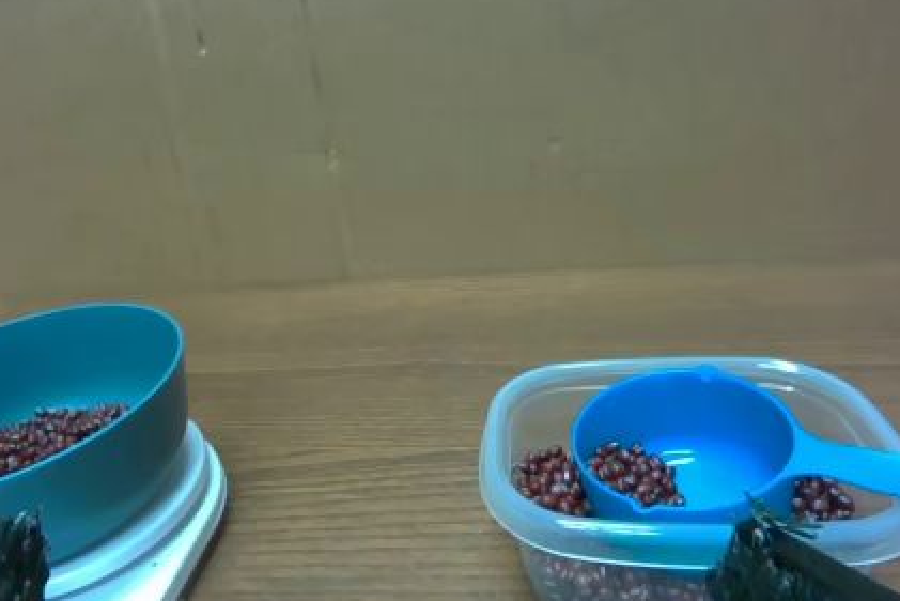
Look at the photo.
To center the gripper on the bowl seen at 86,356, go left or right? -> left
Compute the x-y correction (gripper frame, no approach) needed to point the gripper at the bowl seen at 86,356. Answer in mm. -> left by 181, then down by 131
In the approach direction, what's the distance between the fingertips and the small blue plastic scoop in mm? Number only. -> 196
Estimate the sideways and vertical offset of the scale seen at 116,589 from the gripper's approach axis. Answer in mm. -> left by 125, then down by 180
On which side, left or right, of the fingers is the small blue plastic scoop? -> right
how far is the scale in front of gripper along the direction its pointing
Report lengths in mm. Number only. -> 159
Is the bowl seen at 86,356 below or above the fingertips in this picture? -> above
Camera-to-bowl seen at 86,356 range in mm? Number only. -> 412
